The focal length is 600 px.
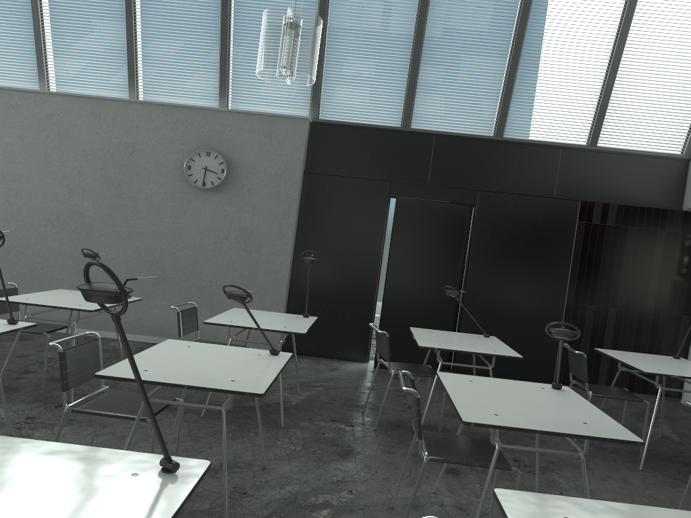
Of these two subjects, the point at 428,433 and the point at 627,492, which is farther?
the point at 627,492

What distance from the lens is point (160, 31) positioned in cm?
629

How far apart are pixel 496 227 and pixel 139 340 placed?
3.99 metres

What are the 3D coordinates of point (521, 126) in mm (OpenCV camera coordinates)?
(1854, -1399, 6313)

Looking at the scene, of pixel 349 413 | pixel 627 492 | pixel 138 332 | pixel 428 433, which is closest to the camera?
pixel 428 433

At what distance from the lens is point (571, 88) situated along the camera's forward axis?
618 centimetres

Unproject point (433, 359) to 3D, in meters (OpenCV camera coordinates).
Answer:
(0.95, 1.08, 6.47)

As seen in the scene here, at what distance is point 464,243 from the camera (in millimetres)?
6465

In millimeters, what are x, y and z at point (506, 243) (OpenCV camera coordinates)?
(1719, -162, 6392)

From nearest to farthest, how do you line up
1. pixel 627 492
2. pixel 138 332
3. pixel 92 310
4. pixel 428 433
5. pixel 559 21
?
1. pixel 428 433
2. pixel 627 492
3. pixel 92 310
4. pixel 559 21
5. pixel 138 332

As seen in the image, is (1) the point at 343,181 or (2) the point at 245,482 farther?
(1) the point at 343,181

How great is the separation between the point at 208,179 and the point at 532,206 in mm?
3434

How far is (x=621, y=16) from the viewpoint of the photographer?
233 inches

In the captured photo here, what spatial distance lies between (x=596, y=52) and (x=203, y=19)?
404cm

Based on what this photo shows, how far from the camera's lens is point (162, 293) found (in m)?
6.33

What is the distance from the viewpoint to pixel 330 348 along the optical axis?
6516 mm

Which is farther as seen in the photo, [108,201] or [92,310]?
[108,201]

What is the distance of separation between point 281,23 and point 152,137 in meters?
3.26

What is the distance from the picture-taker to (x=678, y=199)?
6.30m

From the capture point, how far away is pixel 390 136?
6.41 meters

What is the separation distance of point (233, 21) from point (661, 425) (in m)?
5.47

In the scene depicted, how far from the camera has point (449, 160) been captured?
638 cm

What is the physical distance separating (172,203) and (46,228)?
1.38 metres
